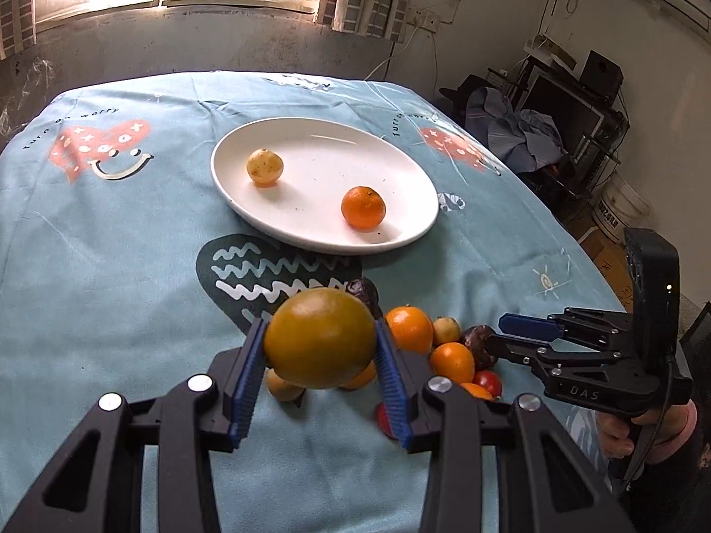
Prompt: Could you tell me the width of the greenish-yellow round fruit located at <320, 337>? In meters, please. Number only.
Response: 0.039

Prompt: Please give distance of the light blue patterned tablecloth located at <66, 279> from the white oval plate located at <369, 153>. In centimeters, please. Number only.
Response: 38.5

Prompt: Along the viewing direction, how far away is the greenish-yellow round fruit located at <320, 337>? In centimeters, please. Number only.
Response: 9.6

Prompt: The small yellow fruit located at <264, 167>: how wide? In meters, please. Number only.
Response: 0.039

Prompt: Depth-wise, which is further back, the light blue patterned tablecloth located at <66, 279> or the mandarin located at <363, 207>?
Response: mandarin

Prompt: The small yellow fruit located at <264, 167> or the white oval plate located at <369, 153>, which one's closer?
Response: small yellow fruit

